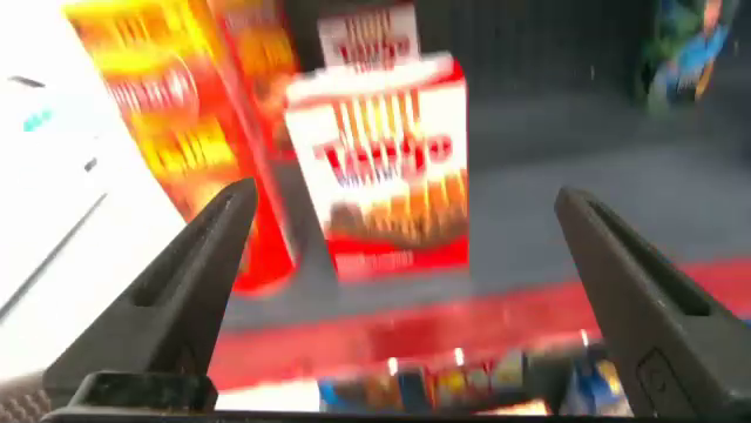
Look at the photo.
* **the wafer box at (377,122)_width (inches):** 3.8
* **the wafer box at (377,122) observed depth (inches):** 8.4
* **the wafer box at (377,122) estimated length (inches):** 5.5
